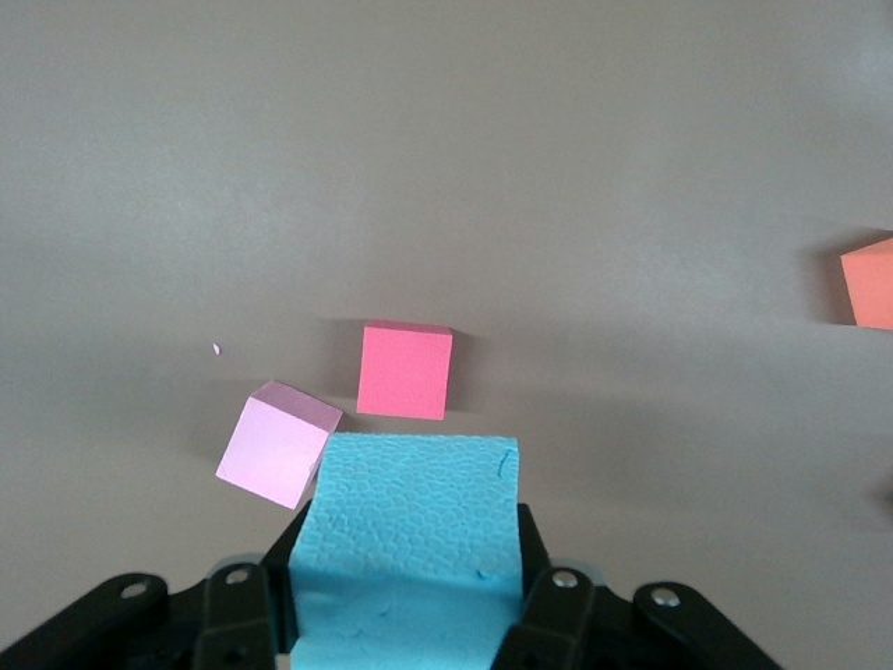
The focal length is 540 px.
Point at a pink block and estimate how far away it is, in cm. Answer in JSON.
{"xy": [276, 443], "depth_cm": 37.1}
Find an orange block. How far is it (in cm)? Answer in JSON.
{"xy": [871, 282], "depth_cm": 42.0}
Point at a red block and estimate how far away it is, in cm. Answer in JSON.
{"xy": [403, 370], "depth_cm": 37.1}
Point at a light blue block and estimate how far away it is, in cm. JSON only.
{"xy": [415, 531], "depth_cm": 13.2}
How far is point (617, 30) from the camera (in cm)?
40.8
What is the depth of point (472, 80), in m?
0.406
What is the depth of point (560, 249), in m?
0.426
